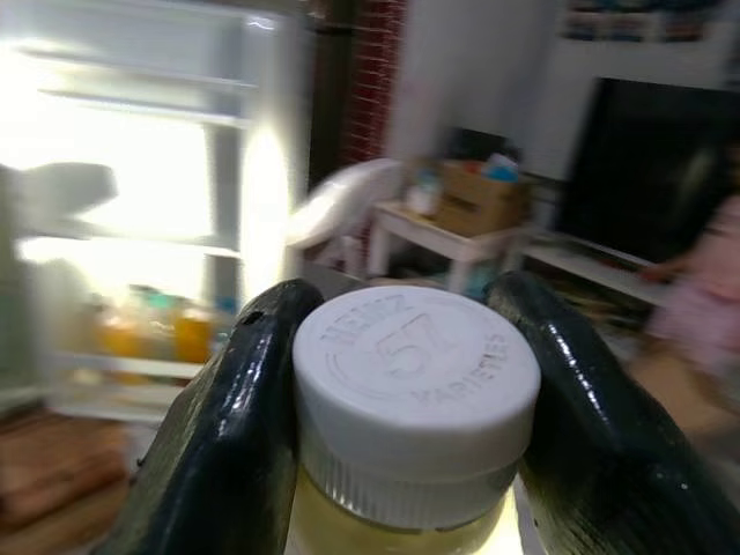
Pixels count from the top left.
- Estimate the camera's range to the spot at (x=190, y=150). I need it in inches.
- 29.1 in
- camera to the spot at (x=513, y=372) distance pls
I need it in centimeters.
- 6.6 cm
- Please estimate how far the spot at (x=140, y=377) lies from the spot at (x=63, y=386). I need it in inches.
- 5.4 in
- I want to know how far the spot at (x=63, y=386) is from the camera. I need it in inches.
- 32.9 in
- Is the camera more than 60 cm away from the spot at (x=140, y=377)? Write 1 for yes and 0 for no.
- 1
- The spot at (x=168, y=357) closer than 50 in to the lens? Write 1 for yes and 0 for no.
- 1
